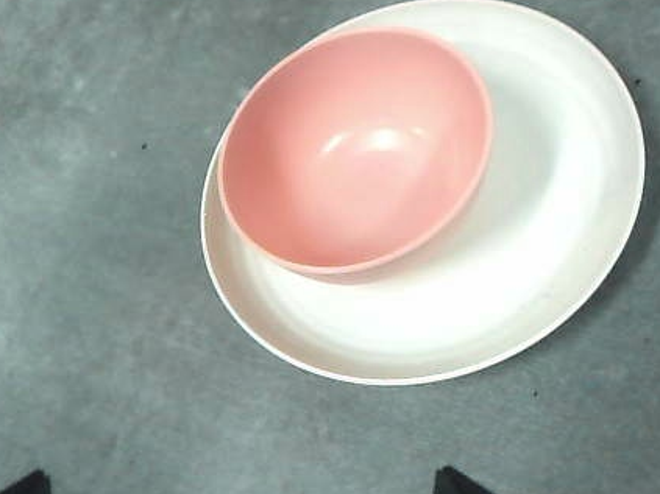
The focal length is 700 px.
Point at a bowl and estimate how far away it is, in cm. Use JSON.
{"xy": [356, 150], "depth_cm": 37.7}
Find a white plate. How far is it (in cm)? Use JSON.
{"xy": [456, 306], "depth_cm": 32.3}
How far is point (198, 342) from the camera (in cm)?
37.3
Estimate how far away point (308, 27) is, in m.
0.424
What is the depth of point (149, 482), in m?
0.354
